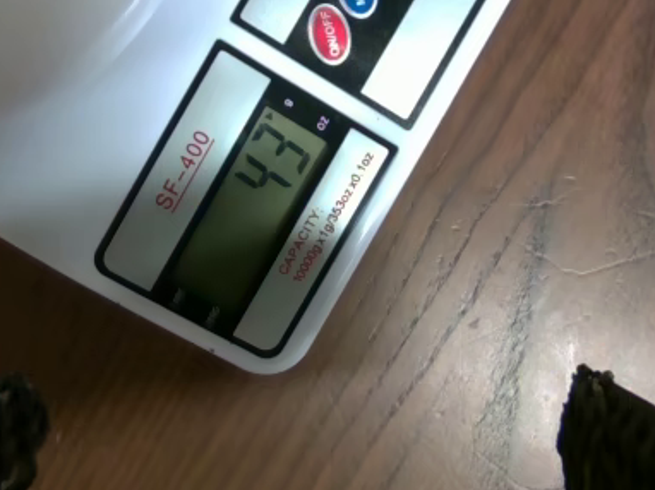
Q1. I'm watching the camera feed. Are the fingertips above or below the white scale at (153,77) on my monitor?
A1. below

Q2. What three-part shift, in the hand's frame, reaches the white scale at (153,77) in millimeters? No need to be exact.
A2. left 39 mm; up 41 mm; forward 72 mm

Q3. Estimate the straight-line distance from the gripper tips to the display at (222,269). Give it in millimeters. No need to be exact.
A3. 60 mm

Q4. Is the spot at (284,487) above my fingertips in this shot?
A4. no

